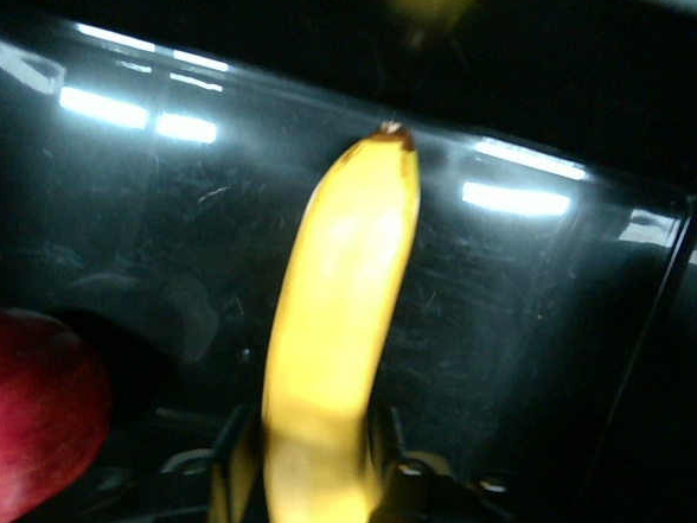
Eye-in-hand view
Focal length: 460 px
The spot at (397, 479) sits 11.2 cm from the camera.
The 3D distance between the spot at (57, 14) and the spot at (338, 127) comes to 11.0 cm.
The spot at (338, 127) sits 17.3 cm from the camera.
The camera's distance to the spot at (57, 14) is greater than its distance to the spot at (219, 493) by 5.8 cm.
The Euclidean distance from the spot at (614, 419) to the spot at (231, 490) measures 15.6 cm.
